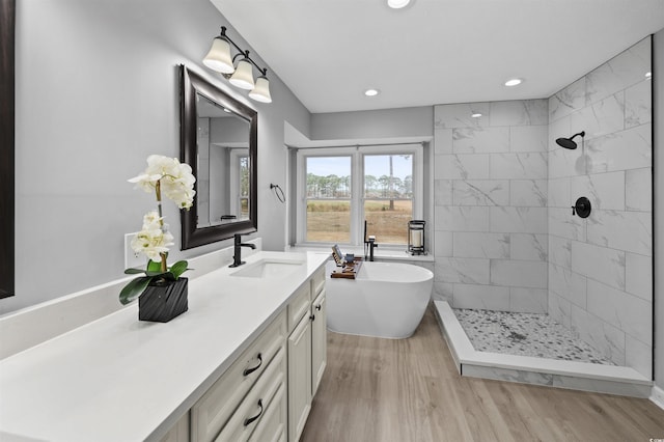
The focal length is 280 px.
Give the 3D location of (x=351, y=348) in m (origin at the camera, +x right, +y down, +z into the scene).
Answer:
(0.17, 1.15, 2.57)

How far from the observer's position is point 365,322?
2768mm

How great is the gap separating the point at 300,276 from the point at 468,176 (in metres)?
2.64

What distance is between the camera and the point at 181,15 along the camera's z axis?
4.47ft

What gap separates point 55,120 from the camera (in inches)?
34.1

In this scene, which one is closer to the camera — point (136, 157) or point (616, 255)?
point (136, 157)

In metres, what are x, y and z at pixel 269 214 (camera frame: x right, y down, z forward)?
(-0.53, -0.06, 2.40)

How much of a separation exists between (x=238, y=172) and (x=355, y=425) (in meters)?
1.72

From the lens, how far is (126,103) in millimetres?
1091

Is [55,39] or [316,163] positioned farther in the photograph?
[316,163]

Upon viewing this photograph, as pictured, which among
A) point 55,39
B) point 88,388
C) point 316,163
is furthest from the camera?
point 316,163

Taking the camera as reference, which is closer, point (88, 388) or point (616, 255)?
point (88, 388)

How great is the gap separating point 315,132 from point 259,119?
59.9 inches

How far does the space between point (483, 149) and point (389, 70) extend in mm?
1559

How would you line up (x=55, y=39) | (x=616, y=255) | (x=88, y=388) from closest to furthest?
(x=88, y=388)
(x=55, y=39)
(x=616, y=255)

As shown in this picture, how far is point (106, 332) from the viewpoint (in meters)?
0.85

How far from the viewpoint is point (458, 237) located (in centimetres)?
333

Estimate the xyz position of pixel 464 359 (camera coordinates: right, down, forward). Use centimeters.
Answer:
(101, 106, 217)

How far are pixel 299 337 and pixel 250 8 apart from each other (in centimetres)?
184

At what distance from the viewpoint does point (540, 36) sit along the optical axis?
1955mm

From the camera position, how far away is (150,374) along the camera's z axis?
0.63 metres

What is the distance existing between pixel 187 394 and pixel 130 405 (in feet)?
0.31

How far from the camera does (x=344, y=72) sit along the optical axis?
2.45 meters
